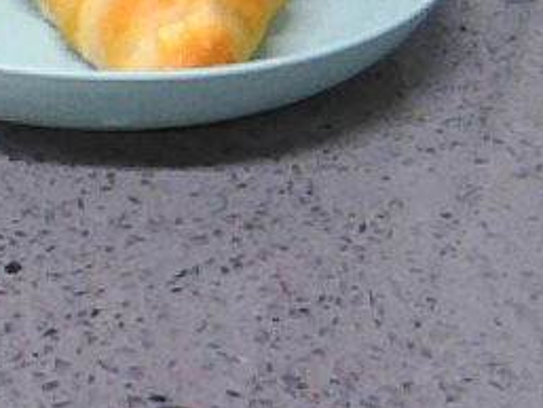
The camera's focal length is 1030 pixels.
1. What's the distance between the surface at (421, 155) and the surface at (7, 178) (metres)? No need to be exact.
about 0.10 m
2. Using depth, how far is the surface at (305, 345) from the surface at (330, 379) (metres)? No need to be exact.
about 0.01 m
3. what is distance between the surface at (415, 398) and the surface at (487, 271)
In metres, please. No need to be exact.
about 0.04 m
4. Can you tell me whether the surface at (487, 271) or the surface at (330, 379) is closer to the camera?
the surface at (330, 379)
